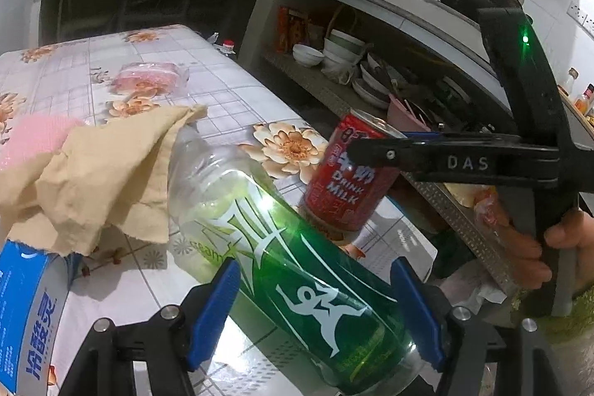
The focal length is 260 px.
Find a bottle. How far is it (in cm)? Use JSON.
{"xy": [333, 306], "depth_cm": 11.3}
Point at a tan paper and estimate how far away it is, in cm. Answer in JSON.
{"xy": [108, 173], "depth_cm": 9.8}
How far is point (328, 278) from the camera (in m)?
0.120
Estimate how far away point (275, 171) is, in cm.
25.3
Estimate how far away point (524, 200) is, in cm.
11.5
